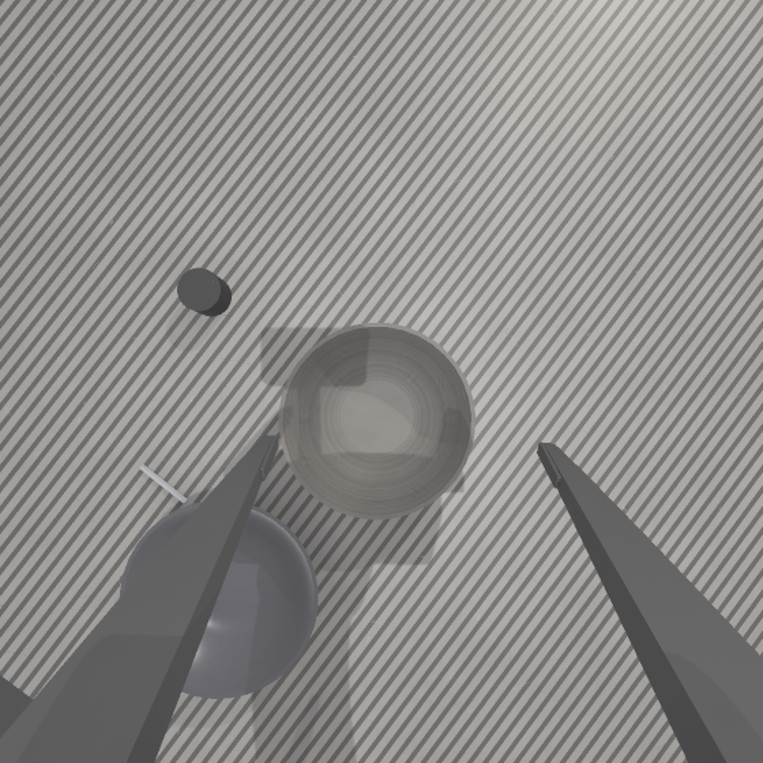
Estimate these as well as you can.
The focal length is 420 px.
[request] how far in front of the tool tip is the driver bit, along the approach
[reply] 106 mm
[request] Sideways distance, fingertips to the bowl near column 376, row 421?
[reply] 18 mm left
[request] Tell me the sideways distance I'd have to cover to line up with the cap.
[reply] 148 mm left
[request] What planar move lines the claw up with the spot at column 517, row 609, no forward motion?
[reply] 97 mm right / 216 mm down
